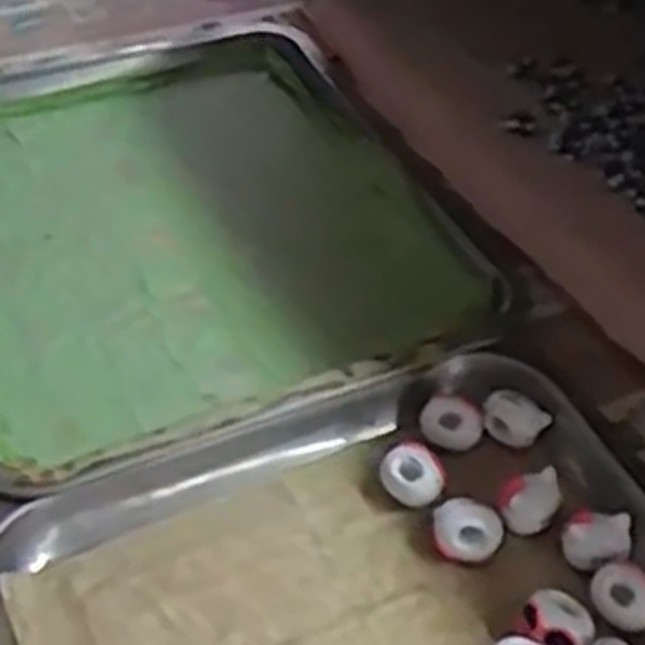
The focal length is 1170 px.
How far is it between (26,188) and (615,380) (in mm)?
325

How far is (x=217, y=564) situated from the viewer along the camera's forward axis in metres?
0.45

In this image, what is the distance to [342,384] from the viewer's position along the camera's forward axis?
495 millimetres

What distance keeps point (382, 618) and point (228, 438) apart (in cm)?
9.5

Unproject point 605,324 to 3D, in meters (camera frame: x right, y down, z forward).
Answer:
(0.131, 0.001, 0.540)

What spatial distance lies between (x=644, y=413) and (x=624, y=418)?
0.43 inches

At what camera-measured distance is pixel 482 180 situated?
2.019 ft

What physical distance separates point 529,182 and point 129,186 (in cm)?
21.5

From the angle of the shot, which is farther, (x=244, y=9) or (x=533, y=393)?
(x=244, y=9)

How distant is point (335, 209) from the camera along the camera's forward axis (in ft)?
1.97

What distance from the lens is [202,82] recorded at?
0.71m

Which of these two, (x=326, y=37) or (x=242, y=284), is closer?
(x=242, y=284)

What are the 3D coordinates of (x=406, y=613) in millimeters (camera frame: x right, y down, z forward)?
(31, 106, 440)

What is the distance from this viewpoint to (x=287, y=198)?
611 millimetres

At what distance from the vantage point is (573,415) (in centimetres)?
49.1

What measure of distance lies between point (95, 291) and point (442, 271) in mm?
165

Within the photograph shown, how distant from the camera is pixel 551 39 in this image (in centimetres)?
71.2

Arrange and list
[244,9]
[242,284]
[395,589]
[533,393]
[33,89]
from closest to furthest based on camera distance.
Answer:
1. [395,589]
2. [533,393]
3. [242,284]
4. [33,89]
5. [244,9]

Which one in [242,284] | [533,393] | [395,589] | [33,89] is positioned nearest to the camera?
[395,589]

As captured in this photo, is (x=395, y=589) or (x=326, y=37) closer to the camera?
(x=395, y=589)

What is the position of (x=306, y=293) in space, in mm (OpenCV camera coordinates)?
(-8, -14, 560)

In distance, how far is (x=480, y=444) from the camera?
48.5cm

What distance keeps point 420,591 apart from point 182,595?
0.289ft
